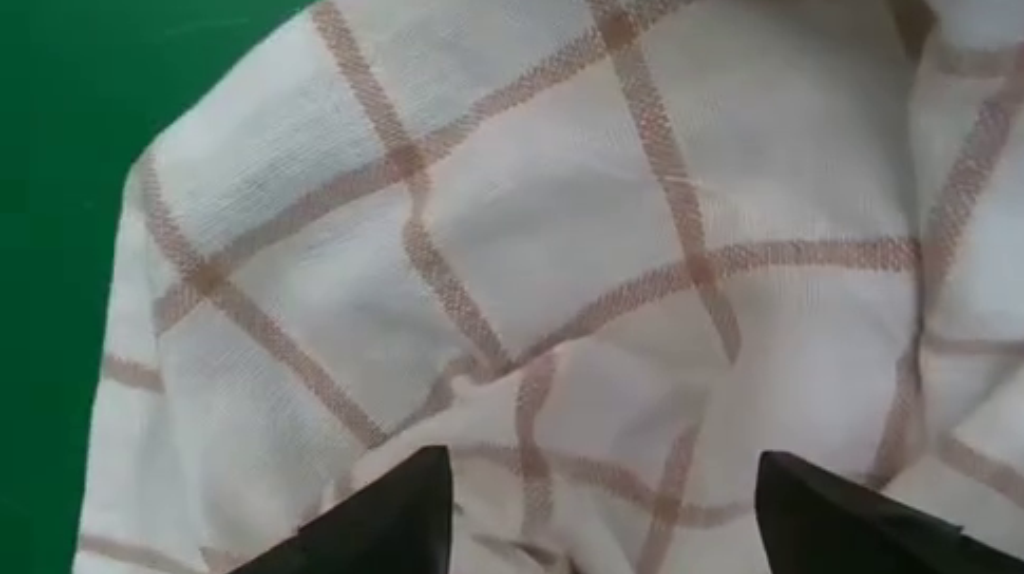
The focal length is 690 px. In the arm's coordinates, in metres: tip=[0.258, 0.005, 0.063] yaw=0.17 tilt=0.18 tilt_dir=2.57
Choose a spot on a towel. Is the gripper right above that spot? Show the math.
Towel: at (613, 231)
Spot straight below the gripper: (616, 383)
Offset right in the picture ≈ -0.002 m
Offset up in the picture ≈ 0.036 m
Picture right, in the arm's axes = (cos(yaw), sin(yaw)) = (cos(0.17), sin(0.17)) = (0.986, 0.169)
Picture up, in the arm's axes = (-sin(yaw), cos(yaw)) = (-0.169, 0.986)
Move = offset right * picture right + offset up * picture up = -0.002 * (0.986, 0.169) + 0.036 * (-0.169, 0.986) = (-0.008, 0.035) m
Target = tip + move = (0.258, 0.005) + (-0.008, 0.035) = (0.250, 0.040) m
Distance to move = sqrt((-0.008)^2 + 0.035^2) = 0.036 m
Lined up (within 0.02 m)? 0.036 >= 0.02, so no
